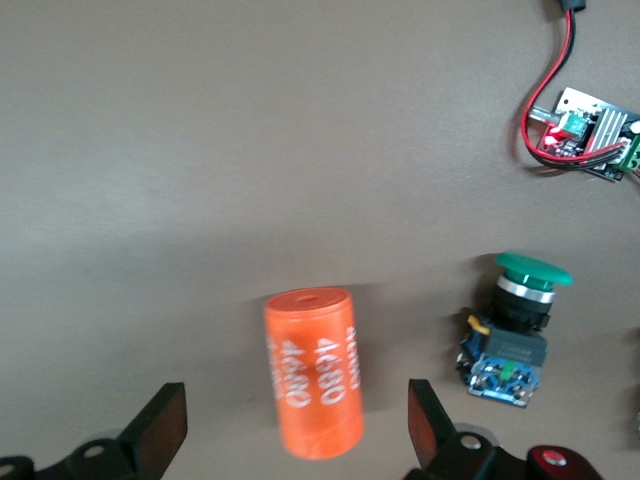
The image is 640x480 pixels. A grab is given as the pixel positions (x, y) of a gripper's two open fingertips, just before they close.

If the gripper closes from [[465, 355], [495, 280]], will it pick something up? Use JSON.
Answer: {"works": false, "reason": "too_narrow"}

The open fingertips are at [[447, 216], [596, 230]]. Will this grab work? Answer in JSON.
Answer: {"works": false, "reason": "misses"}

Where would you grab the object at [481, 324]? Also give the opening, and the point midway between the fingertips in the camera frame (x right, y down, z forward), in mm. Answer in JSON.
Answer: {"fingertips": [[426, 318], [567, 340]], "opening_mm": 83, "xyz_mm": [100, 49, 221]}

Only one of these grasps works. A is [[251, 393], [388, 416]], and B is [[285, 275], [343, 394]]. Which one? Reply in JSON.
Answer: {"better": "A", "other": "finger_hits_object"}

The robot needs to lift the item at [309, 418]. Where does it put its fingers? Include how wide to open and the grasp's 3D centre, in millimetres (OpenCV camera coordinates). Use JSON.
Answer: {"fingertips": [[258, 367], [376, 355]], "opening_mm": 67, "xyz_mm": [-3, 66, 218]}

